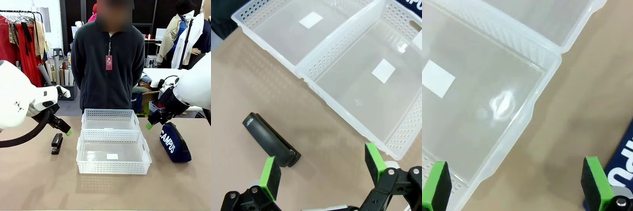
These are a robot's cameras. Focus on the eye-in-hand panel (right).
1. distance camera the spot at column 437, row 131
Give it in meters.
0.33 m.
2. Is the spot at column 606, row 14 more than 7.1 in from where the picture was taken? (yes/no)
Yes.
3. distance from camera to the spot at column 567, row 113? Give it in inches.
12 in.
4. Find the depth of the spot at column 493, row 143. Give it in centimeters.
32 cm.
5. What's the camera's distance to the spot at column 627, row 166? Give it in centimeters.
27 cm.
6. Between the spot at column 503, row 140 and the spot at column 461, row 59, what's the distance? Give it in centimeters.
14 cm.
